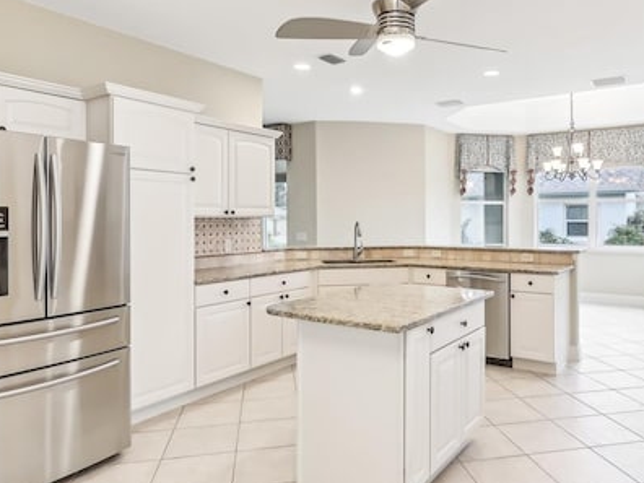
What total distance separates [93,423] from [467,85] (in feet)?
14.0

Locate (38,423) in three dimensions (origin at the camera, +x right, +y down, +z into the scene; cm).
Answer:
(-131, 85, 259)

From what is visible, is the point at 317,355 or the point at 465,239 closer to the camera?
the point at 317,355

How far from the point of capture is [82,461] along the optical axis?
109 inches

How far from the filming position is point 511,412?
3.27 meters

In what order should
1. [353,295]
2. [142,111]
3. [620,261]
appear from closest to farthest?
[353,295], [142,111], [620,261]

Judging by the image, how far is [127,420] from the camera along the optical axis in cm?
297

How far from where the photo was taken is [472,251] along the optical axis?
185 inches

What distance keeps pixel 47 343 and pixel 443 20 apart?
300cm

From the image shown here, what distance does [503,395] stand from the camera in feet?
11.7

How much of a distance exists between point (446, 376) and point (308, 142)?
510 cm

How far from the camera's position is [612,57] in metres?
3.88

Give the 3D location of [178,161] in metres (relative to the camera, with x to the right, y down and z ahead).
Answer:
(-0.95, -0.55, 3.50)

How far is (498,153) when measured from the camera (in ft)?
25.3

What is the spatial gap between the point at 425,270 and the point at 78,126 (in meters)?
3.00

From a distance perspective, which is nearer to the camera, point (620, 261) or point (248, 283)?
point (248, 283)

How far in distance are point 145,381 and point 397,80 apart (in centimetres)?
346

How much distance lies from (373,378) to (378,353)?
0.36 ft

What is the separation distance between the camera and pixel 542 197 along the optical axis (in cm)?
777

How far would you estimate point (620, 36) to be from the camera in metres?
3.41

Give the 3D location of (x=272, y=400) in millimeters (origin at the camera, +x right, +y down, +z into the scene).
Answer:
(-334, 1140, 3741)

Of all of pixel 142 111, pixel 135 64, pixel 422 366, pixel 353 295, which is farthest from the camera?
pixel 135 64
